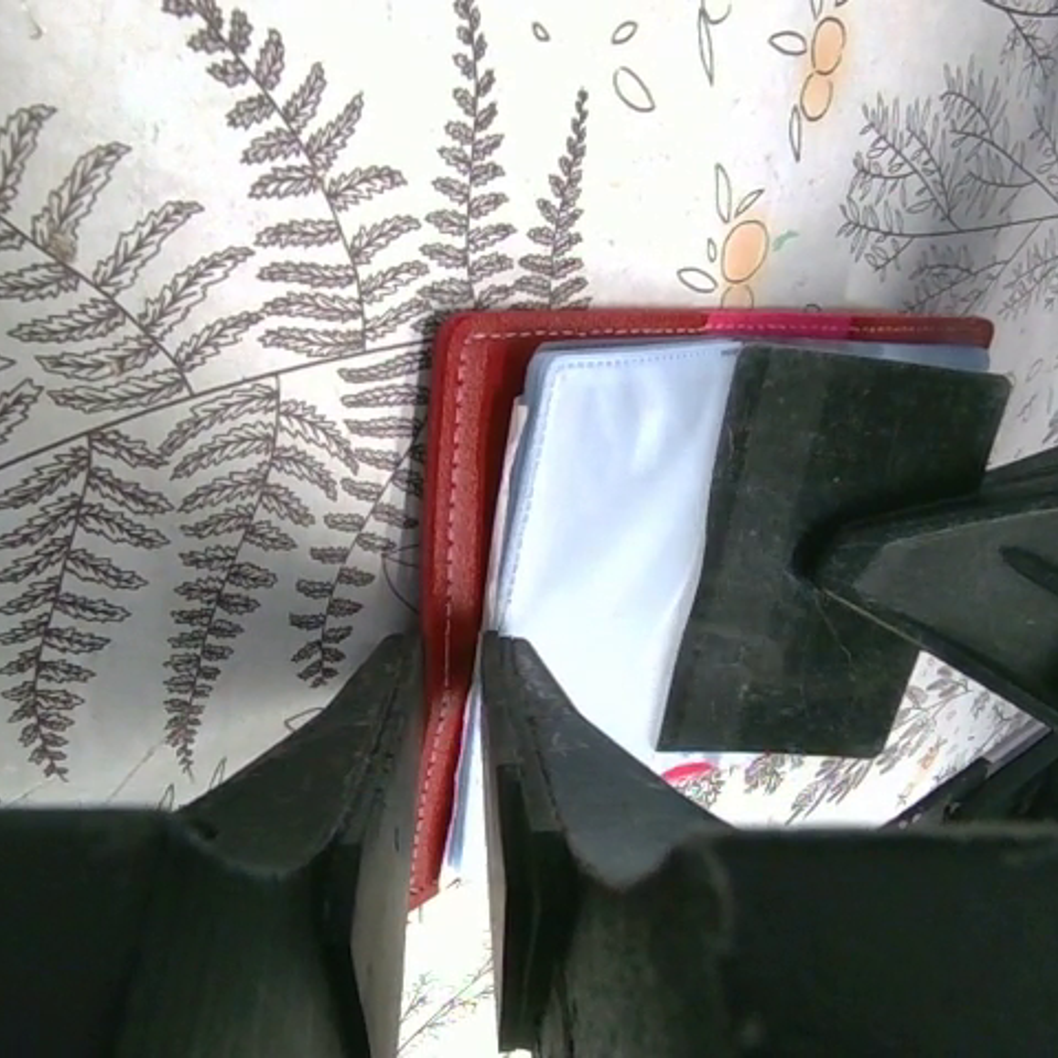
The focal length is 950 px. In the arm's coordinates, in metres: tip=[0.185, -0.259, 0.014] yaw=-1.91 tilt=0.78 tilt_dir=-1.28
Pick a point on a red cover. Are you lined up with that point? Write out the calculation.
Red cover: pixel (486, 340)
Where the gripper would land if lowered vertically: (443, 651)
Error right in the image ≈ 0.008 m
Error up in the image ≈ 0.049 m
Image right, in the arm's axes = (cos(yaw), sin(yaw)) = (cos(-1.91), sin(-1.91)) = (-0.333, -0.943)
Image up, in the arm's axes = (-sin(yaw), cos(yaw)) = (0.943, -0.333)
Move = error right × image right + error up × image up = 0.008 × (-0.333, -0.943) + 0.049 × (0.943, -0.333) = (0.044, -0.024) m
Target = tip + move = (0.185, -0.259) + (0.044, -0.024) = (0.229, -0.283) m
Length of the move = √(0.044² + (-0.024)²) = 0.050 m
Lined up (within 0.02 m)? 0.050 ≥ 0.02, so no
